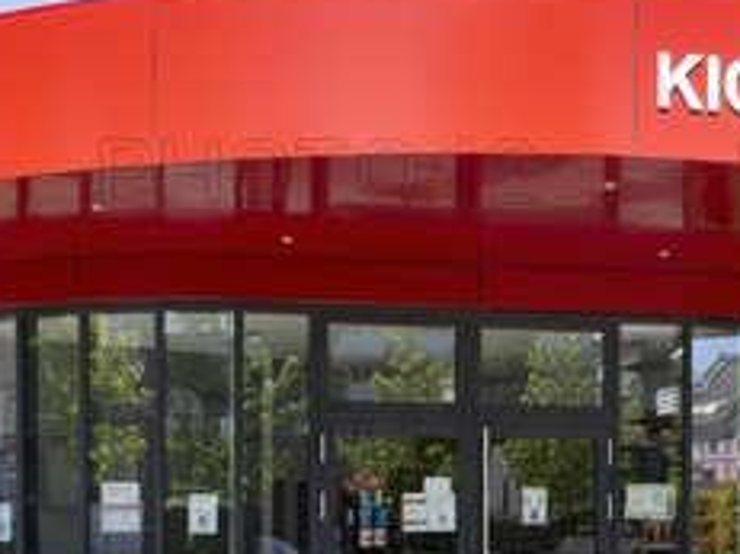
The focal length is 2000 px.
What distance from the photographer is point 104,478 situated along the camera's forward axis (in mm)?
12704

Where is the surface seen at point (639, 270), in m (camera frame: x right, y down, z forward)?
(1.80, -0.04, 13.38)

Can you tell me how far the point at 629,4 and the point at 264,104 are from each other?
1.75 m

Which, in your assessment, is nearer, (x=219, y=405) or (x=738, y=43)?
(x=738, y=43)

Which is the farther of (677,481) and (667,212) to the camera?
(677,481)

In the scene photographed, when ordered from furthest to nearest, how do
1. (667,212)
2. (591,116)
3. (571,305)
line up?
(571,305) > (667,212) > (591,116)

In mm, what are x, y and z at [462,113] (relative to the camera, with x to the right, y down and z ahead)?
(425, -748, 9146)

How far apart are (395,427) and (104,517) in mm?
1921

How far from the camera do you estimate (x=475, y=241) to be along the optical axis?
490 inches

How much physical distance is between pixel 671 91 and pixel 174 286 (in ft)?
14.3

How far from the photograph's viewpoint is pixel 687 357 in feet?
44.7

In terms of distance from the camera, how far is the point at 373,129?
917cm

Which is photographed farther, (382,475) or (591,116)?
(382,475)

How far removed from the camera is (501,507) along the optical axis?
511 inches

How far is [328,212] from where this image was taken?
36.2 feet

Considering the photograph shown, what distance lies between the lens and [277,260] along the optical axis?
41.7ft

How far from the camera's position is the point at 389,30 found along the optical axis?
9195mm

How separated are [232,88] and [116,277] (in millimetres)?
3590

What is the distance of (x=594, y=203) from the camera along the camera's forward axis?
10766mm

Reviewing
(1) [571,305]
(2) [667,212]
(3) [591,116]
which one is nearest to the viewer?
(3) [591,116]

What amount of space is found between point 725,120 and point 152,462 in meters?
4.83

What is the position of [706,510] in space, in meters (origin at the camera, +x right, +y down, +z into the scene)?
(2.28, 1.59, 13.60)

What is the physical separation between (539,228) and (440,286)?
4.12ft
